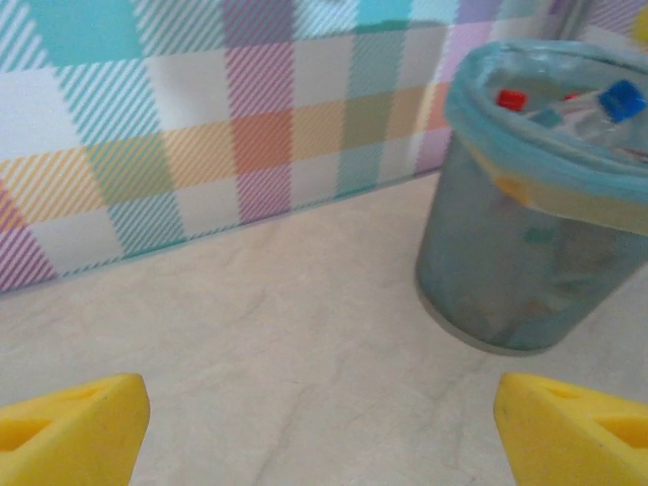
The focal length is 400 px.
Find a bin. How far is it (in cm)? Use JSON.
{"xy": [537, 230], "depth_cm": 35.4}
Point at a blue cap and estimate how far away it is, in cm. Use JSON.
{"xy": [622, 100], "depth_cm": 31.3}
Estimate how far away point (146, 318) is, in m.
0.48
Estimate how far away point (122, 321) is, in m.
0.48
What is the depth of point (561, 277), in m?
0.38
